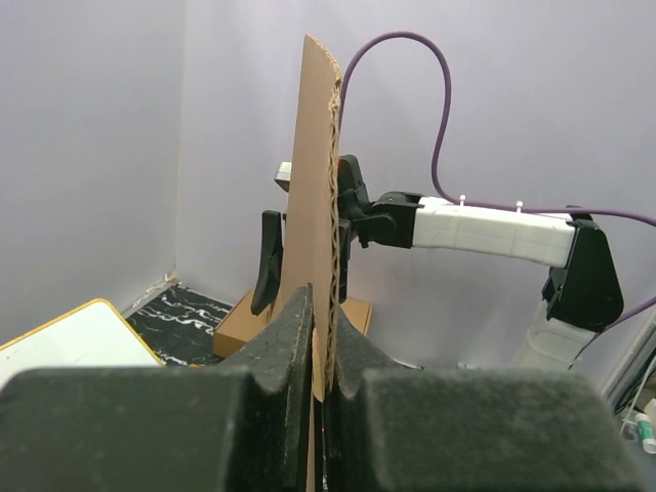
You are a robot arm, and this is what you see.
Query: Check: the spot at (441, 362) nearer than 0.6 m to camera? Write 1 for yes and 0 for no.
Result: 0
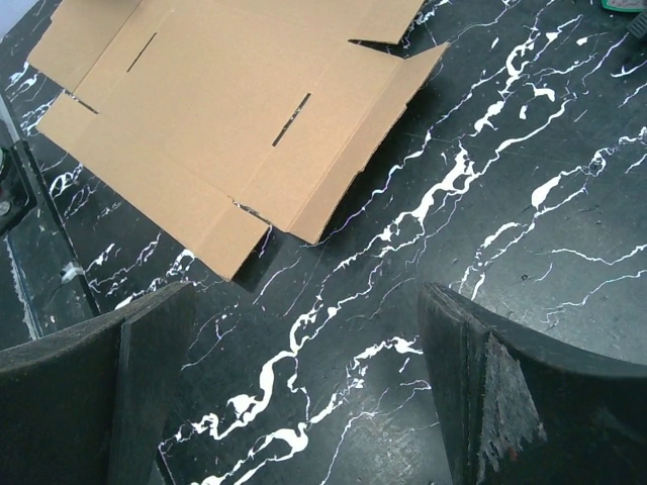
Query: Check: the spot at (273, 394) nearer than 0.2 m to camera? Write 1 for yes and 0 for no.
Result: 0
